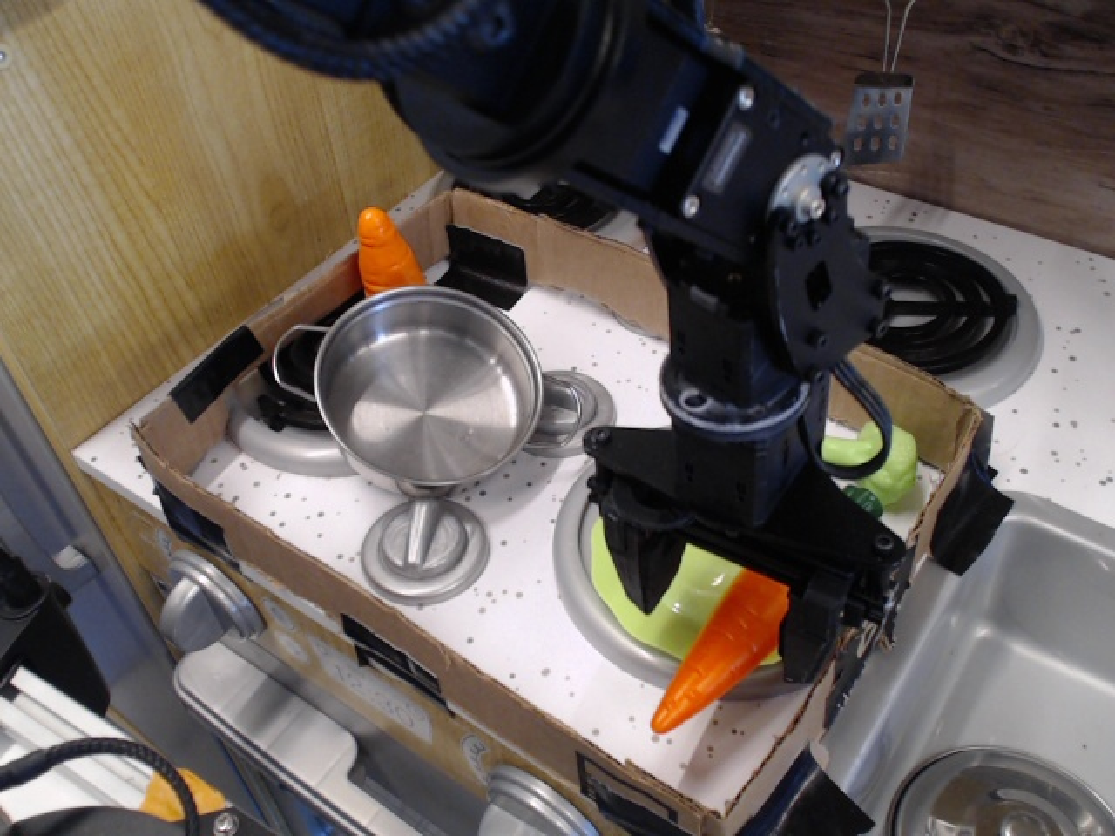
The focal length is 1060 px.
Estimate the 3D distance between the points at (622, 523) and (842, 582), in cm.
6.9
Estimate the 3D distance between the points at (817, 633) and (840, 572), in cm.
2.1
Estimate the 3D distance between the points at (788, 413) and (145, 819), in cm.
19.4
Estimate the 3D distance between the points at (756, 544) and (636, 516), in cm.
3.8
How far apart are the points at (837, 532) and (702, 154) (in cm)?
13.6
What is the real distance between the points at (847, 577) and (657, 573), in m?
0.077
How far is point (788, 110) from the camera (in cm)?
21.0
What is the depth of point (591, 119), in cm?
16.6
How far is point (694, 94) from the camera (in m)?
0.202
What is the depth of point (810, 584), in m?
0.302
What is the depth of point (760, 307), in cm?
24.6
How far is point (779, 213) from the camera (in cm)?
21.8
